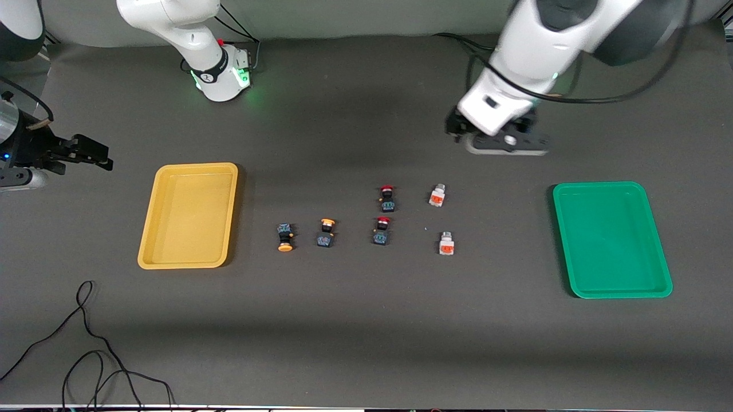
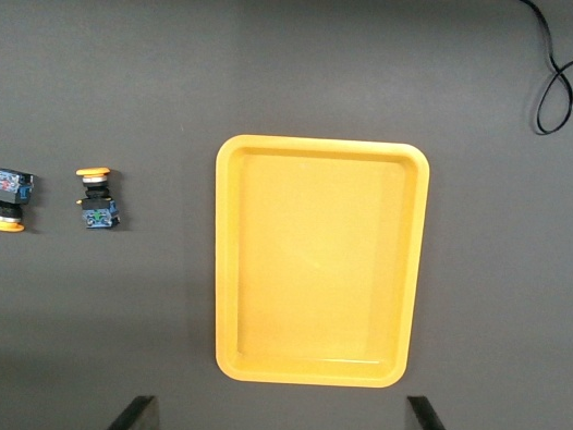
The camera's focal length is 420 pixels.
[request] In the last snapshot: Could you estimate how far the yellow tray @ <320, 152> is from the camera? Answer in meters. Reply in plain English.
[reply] Roughly 0.534 metres from the viewpoint.
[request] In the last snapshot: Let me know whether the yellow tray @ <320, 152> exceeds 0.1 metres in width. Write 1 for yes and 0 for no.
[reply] 1
